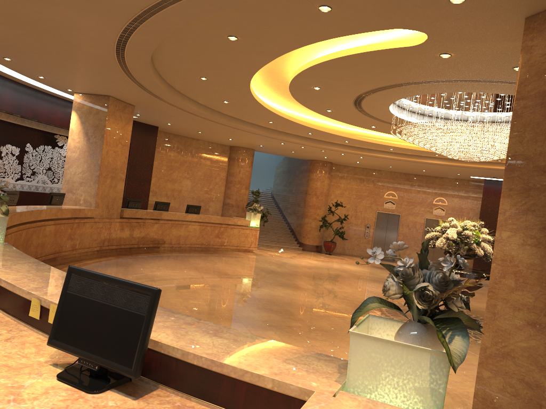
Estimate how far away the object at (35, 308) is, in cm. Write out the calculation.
Opposite edges: (37, 299), (34, 317)
Real size ≈ 11.2 cm
Size in the image = √((37 − 34)² + (317 − 299)²) = 18 px
Focal length ≈ 470 px
Depth = focal length × real size ÷ size in the image = 470 × 11.2 ÷ 18 = 292.4 cm
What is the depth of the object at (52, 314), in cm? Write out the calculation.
Opposite edges: (53, 303), (50, 323)
Real size ≈ 11.3 cm
Size in the image = √((53 − 50)² + (323 − 303)²) = 20 px
Depth = focal length × real size ÷ size in the image = 470 × 11.3 ÷ 20 = 265.6 cm
